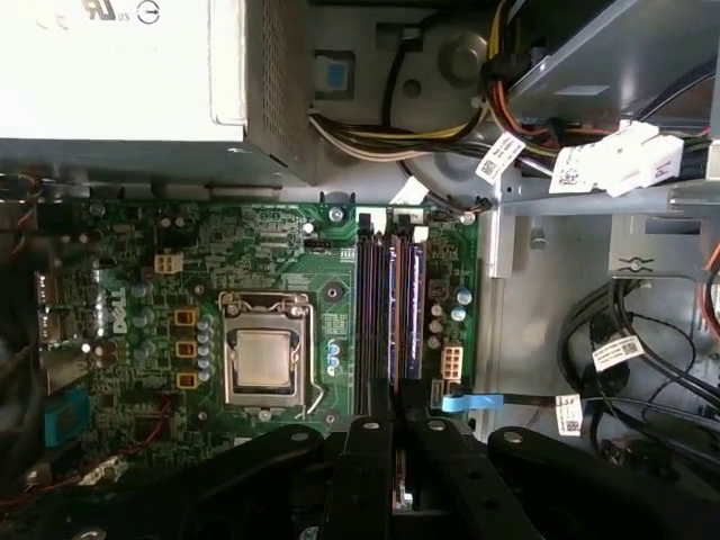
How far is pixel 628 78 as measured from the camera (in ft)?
0.540

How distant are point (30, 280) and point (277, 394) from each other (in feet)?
0.435

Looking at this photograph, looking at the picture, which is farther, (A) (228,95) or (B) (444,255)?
(B) (444,255)

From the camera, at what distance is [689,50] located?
0.137 meters

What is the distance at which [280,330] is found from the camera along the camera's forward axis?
9.77 inches

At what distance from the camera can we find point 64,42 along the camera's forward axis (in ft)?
0.324

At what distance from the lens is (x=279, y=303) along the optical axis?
0.248 metres

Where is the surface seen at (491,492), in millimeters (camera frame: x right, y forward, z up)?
(25, 84, -41)

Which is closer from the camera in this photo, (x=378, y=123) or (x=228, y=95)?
(x=228, y=95)

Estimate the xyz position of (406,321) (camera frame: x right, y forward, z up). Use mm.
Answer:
(25, 239, -25)

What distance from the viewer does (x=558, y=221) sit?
0.262m

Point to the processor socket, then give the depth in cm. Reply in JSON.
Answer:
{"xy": [268, 358], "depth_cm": 25.0}

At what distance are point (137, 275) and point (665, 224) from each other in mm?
271

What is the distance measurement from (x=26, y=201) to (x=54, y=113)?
0.147m

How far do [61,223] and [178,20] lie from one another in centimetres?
18.1

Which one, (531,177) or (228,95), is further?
(531,177)

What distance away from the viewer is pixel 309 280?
9.83 inches

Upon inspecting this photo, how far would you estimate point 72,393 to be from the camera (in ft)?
0.816
